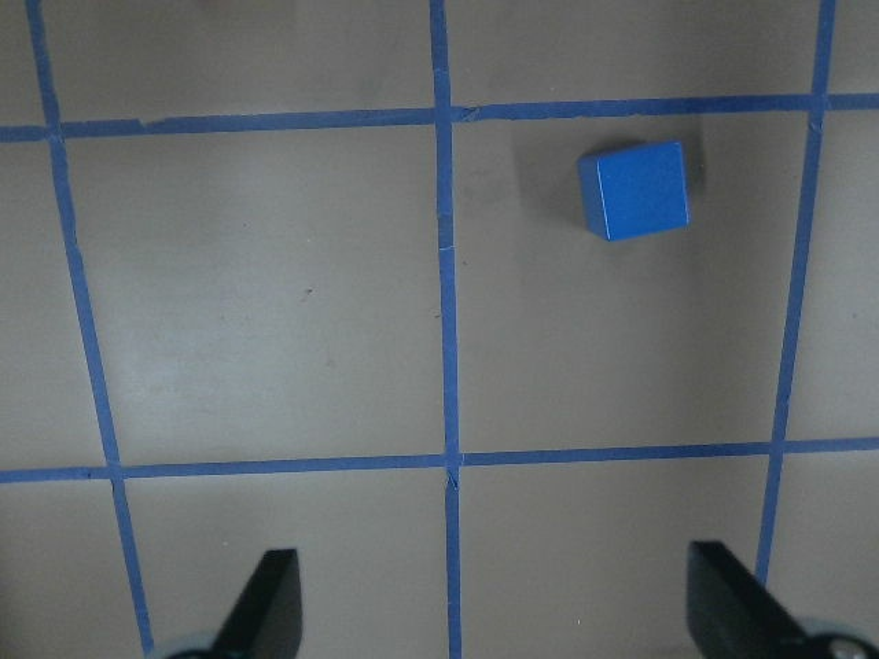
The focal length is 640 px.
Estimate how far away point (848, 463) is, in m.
0.472
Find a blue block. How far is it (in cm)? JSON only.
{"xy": [633, 186], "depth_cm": 36.6}
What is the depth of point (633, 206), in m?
0.369
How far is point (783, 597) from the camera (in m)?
0.503
